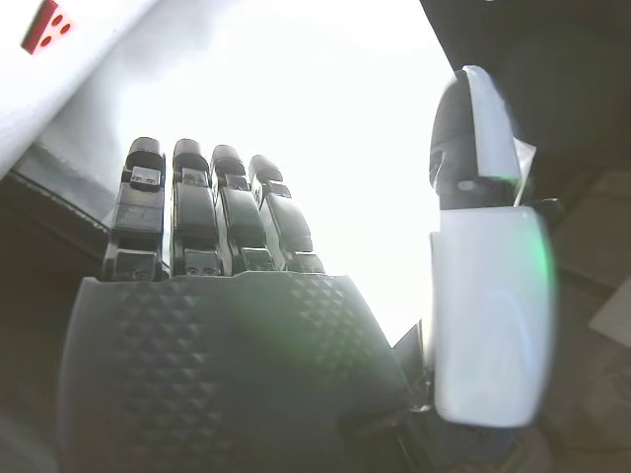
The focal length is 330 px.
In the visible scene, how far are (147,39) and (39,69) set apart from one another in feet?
0.62

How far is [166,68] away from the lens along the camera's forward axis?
1.566 ft

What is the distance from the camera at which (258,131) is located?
54.5cm

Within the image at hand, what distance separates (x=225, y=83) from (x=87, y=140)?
222 mm

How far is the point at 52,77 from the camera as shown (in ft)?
1.16

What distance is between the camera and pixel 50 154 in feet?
1.53

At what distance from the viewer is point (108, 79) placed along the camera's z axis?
1.498 feet

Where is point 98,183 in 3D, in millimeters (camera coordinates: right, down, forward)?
(-350, -117, 497)

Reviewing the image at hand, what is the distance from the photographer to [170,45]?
468 millimetres

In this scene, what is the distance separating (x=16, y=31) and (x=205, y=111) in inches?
11.07

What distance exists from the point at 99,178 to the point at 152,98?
148 mm

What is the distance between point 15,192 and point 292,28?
1.608ft

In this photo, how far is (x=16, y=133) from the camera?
1.235 ft

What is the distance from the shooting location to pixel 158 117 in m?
0.49

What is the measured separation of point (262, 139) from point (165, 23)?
20.6cm

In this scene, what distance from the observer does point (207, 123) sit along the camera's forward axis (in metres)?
0.52

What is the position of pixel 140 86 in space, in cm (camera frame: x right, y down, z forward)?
(-27.2, -25.6, 47.3)

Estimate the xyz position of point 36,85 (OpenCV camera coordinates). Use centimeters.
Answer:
(-30.7, -18.6, 33.4)
